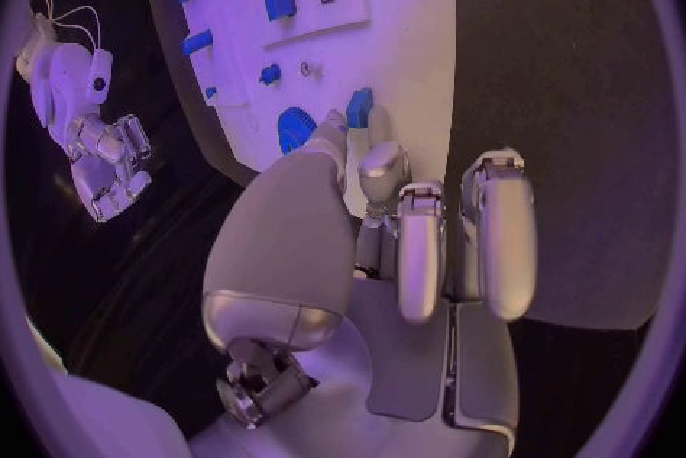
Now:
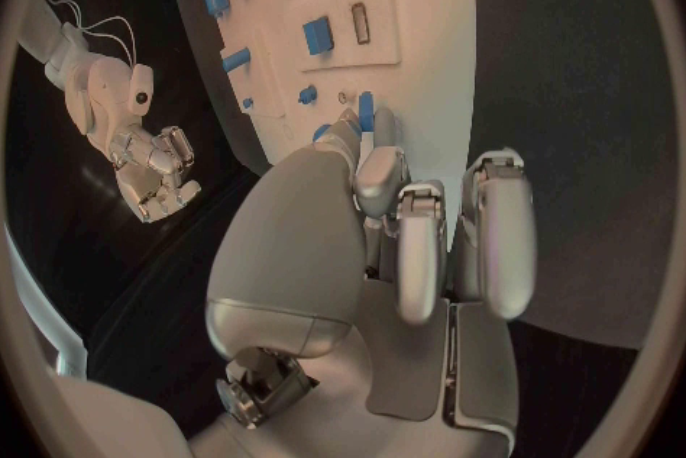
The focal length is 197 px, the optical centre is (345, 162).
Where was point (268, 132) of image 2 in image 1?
[233, 125]
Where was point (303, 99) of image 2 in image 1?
[264, 78]
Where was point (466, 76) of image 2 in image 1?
[446, 30]
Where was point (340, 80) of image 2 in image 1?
[304, 52]
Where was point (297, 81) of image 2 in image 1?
[259, 60]
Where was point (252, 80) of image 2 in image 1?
[215, 66]
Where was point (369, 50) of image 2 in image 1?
[335, 9]
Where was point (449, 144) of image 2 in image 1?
[428, 115]
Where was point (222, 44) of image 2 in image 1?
[187, 31]
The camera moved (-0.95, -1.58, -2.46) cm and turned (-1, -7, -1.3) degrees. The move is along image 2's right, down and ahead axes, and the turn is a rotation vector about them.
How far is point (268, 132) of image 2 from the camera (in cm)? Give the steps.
Same point in image 1: (233, 125)
Lens distortion: too large to triangulate
Depth by eye ~ 34.8 cm
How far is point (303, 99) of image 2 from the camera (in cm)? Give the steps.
Same point in image 1: (264, 78)
Lens distortion: too large to triangulate
Depth by eye ~ 20.9 cm
